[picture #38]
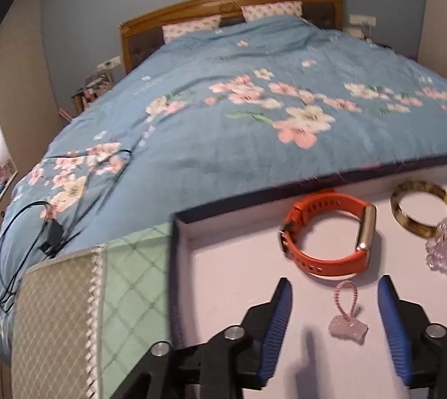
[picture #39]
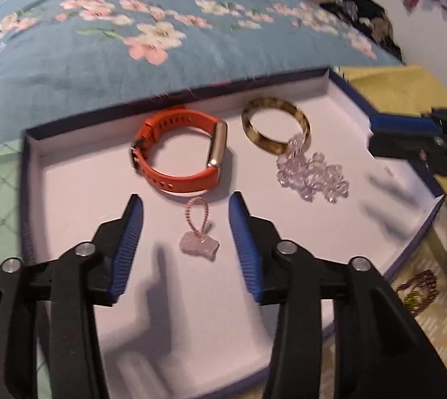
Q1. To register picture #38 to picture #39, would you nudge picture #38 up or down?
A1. up

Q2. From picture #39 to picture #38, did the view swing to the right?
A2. no

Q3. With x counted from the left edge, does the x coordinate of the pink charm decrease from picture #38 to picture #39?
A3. yes

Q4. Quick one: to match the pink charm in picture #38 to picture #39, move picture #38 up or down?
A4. up

